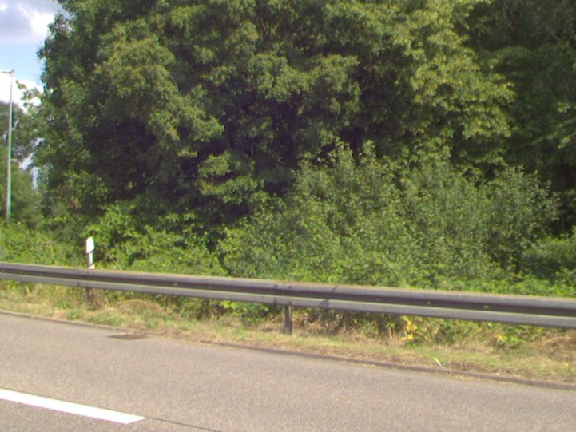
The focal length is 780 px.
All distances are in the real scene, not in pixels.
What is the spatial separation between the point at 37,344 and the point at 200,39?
15.1 metres

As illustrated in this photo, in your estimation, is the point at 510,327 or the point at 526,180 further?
the point at 526,180

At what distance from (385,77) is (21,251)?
11.7 meters

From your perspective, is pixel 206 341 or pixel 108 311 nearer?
pixel 206 341

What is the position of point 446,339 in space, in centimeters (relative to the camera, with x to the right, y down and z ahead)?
(195, 147, 987)

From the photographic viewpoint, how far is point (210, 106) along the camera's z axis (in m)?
21.6

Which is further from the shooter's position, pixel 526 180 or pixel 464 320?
pixel 526 180

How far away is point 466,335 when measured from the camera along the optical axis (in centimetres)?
984

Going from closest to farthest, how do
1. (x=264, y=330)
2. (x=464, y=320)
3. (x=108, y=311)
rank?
(x=464, y=320), (x=264, y=330), (x=108, y=311)

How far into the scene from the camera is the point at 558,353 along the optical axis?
9109mm

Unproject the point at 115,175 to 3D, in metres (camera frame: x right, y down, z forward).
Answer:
(-6.15, -1.41, 27.57)

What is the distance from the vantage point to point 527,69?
25.2 m

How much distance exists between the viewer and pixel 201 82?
82.1ft

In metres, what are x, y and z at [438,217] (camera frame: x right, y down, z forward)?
(3.55, 0.02, 18.84)

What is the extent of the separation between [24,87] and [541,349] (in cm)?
4001

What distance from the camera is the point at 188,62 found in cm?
2692

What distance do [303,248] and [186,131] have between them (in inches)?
292

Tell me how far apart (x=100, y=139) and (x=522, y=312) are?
2105cm

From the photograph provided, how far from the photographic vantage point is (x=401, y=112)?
948 inches

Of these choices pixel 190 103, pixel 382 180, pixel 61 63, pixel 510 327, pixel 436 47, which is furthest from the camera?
pixel 61 63

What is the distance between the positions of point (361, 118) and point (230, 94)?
13.7ft

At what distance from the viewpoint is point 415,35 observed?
76.4ft

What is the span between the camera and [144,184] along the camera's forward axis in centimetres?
2717
